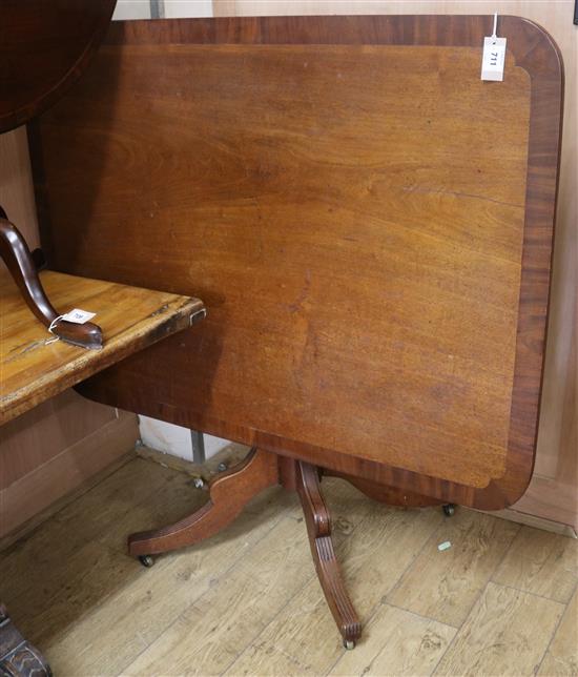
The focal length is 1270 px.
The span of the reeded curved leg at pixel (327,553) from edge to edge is 0.05 meters.
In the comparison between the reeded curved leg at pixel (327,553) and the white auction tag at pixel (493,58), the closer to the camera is the white auction tag.
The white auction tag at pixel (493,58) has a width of 0.04 meters.
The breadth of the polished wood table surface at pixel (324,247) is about 1.14 meters.
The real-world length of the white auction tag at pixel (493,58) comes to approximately 0.07 meters.
